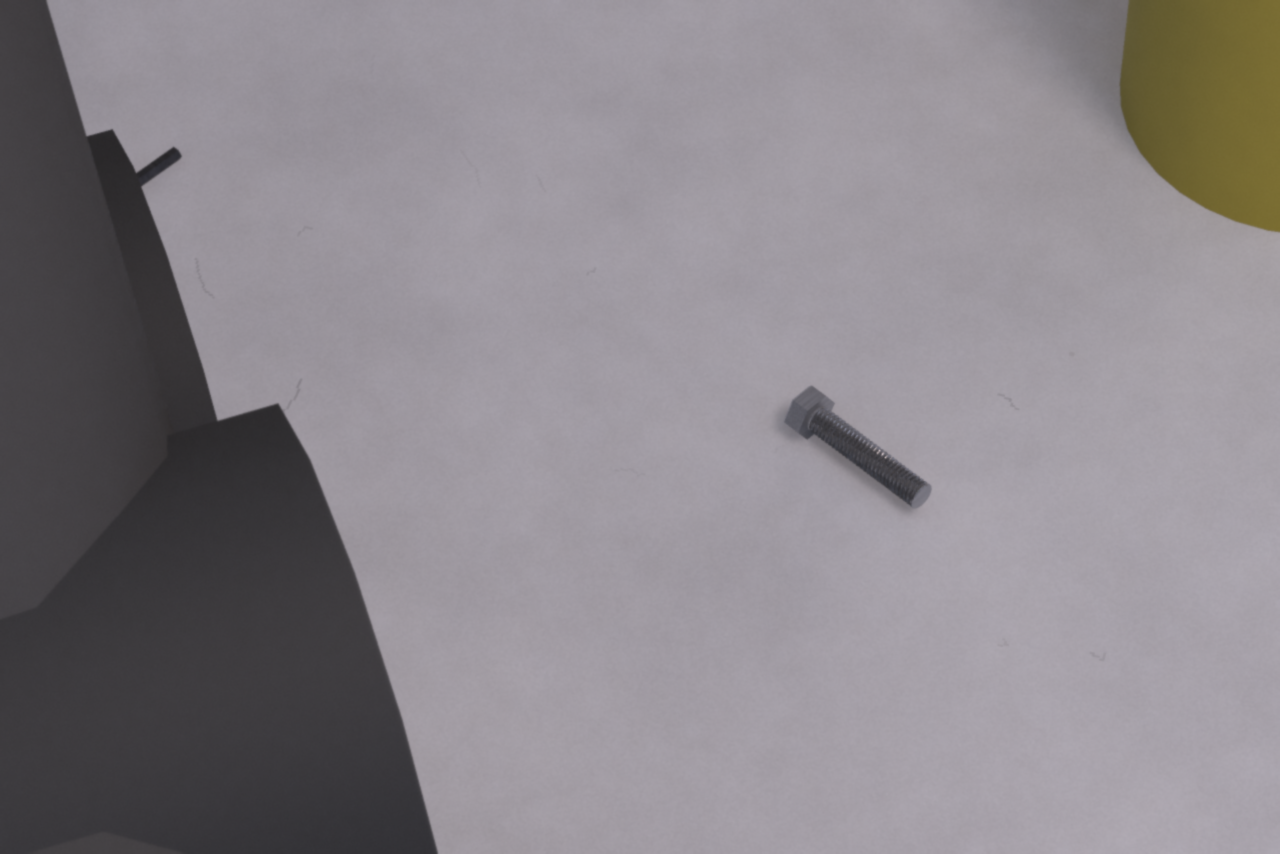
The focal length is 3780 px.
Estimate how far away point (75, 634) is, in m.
0.434
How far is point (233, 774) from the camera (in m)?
0.431
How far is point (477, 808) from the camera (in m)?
0.713
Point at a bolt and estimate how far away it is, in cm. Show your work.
Location: (854, 446)
Edge pixels: (792, 399), (926, 500)
Size in pixels = √((926 − 792)² + (500 − 399)²) = 168 px
True size ≈ 3.5 cm
Depth = focal length × true size / size in pixels = 3780 × 3.5 / 168 = 78.8 cm
